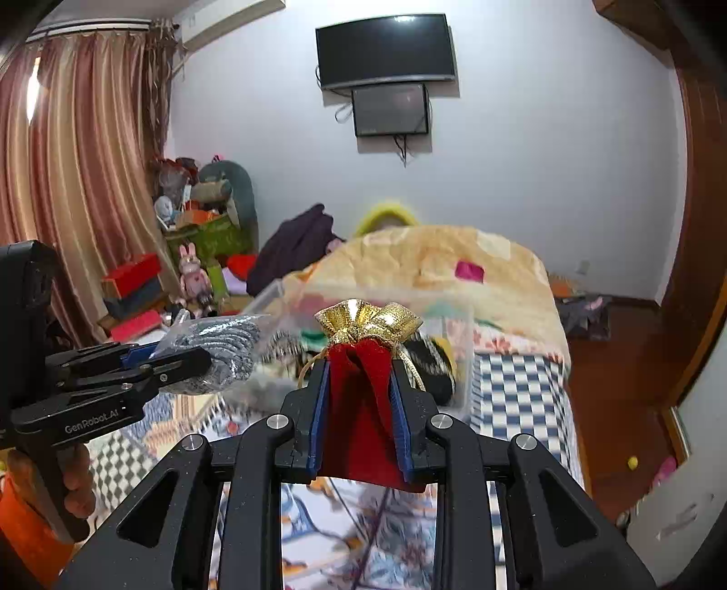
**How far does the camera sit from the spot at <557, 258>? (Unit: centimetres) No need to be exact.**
Measured from the camera, the spot at <557, 258> is 139 centimetres away.

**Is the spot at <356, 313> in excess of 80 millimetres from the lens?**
Yes.

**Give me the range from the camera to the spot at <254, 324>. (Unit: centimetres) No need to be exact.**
The spot at <254, 324> lies at roughly 18 centimetres from the camera.

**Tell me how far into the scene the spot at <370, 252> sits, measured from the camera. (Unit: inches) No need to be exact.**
The spot at <370, 252> sits 34 inches from the camera.

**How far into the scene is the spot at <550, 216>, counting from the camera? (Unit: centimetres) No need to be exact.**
The camera is separated from the spot at <550, 216> by 129 centimetres.

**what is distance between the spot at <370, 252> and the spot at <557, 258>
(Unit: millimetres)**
Measured point to point, the spot at <370, 252> and the spot at <557, 258> are 1313 millimetres apart.

